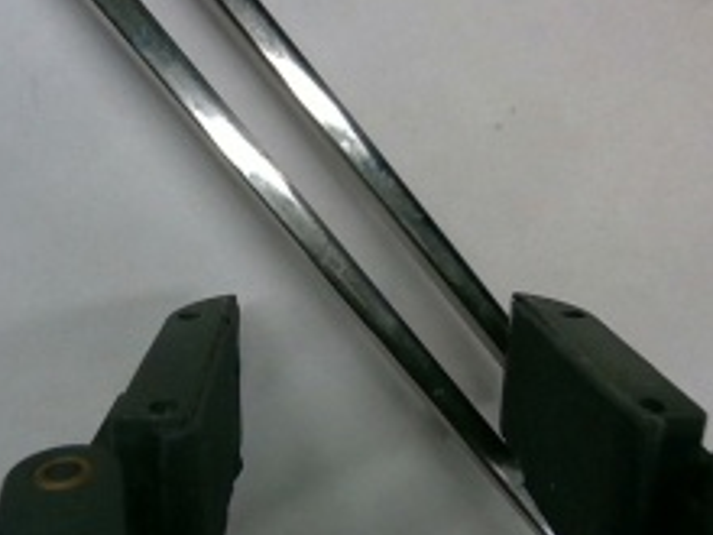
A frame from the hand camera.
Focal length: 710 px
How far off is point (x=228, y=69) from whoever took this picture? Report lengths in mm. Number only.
117

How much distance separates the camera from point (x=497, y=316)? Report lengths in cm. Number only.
12.0

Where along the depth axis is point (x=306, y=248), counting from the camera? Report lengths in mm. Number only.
115

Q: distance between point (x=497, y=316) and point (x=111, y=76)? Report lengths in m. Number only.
0.074

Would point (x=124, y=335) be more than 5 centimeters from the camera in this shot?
yes

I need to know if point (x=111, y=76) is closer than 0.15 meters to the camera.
yes

